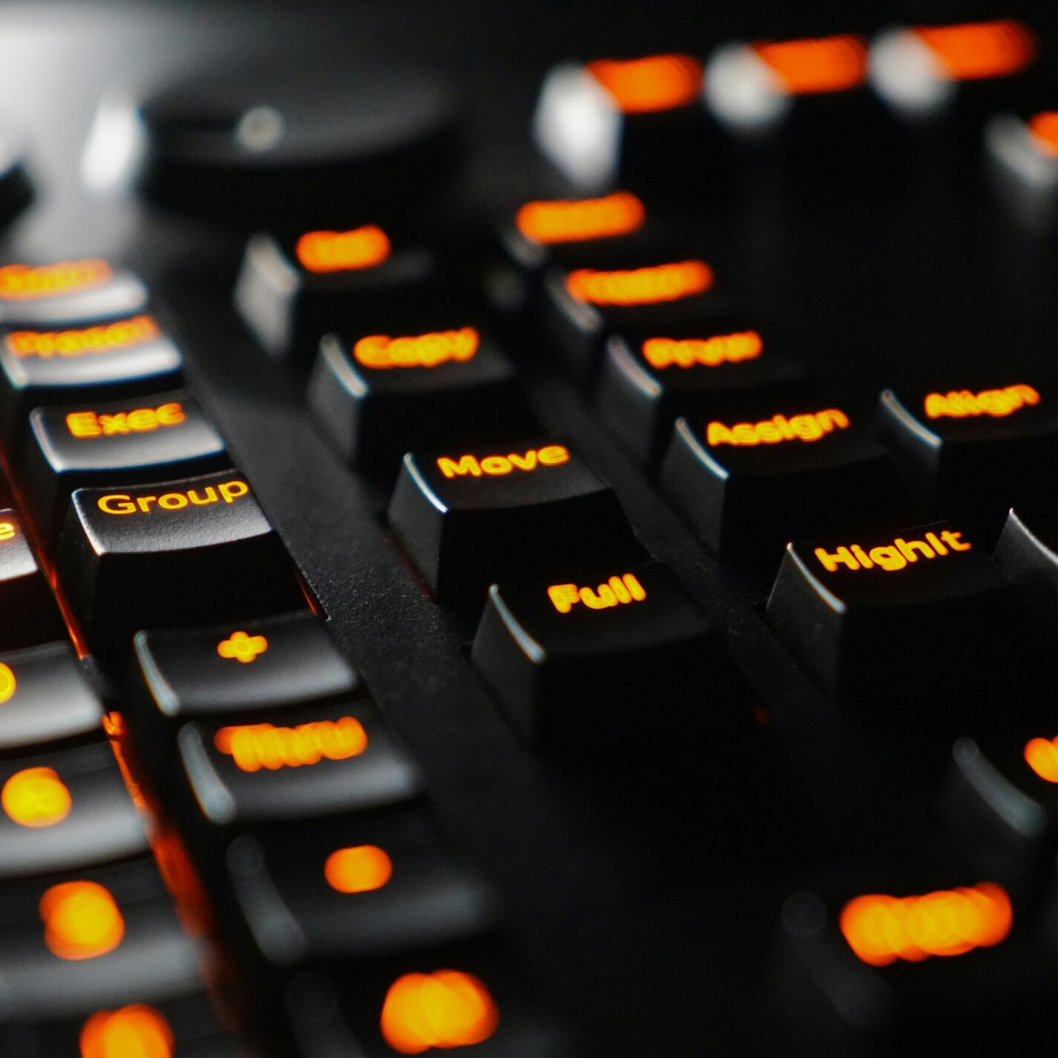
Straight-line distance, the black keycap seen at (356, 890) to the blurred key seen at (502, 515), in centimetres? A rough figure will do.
5 centimetres

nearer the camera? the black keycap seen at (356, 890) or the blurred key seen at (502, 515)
The black keycap

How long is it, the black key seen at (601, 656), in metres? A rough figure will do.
0.02 metres

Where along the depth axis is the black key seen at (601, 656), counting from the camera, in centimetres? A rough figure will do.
19 centimetres

